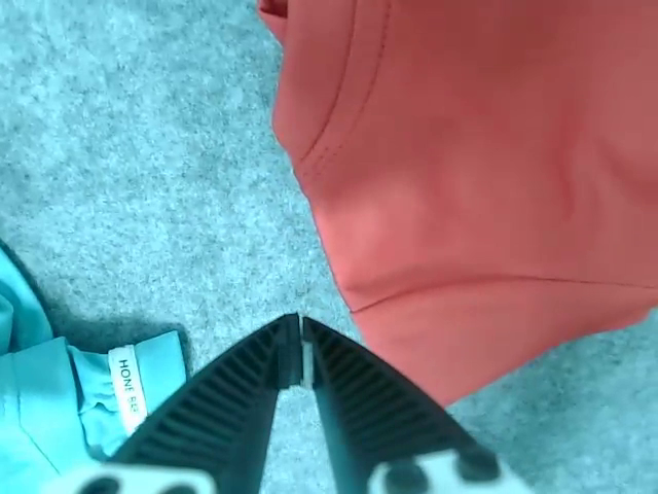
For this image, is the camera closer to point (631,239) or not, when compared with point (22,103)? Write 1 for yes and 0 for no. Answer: 0
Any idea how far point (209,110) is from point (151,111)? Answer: 20 mm
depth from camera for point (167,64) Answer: 159 mm
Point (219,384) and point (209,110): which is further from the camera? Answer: Point (209,110)
